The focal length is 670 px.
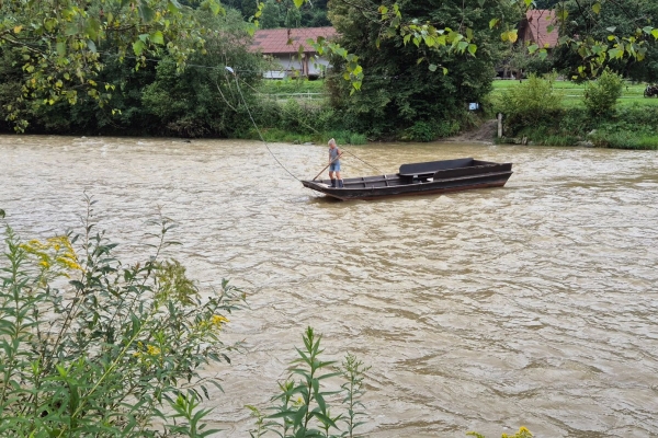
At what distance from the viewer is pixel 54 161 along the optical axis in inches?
976

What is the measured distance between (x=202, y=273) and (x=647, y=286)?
651 cm

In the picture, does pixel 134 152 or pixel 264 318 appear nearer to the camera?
pixel 264 318

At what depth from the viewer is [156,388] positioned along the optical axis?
2857 mm

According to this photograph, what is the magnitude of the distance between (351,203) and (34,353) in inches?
516

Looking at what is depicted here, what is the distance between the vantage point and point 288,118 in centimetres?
3400

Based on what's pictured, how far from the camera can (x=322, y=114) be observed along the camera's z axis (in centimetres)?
3344

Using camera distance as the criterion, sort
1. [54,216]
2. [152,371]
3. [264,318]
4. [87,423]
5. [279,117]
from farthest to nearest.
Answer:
[279,117]
[54,216]
[264,318]
[152,371]
[87,423]

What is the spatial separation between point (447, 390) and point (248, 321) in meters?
2.80

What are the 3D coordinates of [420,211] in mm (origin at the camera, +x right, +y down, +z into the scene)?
(2085, -162, 15242)

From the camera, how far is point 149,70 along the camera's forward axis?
3722cm

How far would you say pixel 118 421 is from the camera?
12.4ft

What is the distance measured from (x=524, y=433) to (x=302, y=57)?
2.38m

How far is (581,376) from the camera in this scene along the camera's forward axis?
6.67m

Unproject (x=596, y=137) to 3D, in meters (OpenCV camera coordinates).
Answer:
(10.81, -3.31, 27.09)

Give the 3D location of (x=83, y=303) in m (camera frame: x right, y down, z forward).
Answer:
(-1.35, 0.47, 3.68)

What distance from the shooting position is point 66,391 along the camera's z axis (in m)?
2.29

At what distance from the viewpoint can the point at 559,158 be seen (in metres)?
24.2

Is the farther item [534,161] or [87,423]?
[534,161]

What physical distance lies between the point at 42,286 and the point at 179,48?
548 centimetres

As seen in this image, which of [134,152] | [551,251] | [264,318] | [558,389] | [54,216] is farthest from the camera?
[134,152]

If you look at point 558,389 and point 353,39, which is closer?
point 558,389

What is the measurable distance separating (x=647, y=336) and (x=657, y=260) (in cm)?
368
